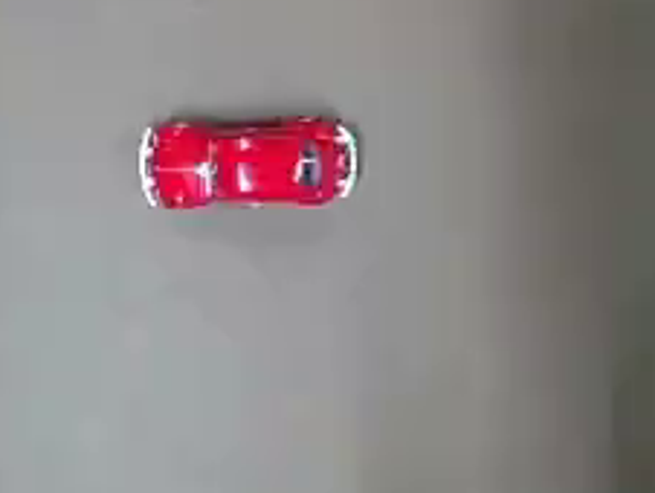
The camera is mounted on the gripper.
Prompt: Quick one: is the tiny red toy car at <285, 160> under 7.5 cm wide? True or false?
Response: true

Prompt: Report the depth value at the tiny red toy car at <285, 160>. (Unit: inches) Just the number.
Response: 23.7

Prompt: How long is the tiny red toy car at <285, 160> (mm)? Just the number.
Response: 119

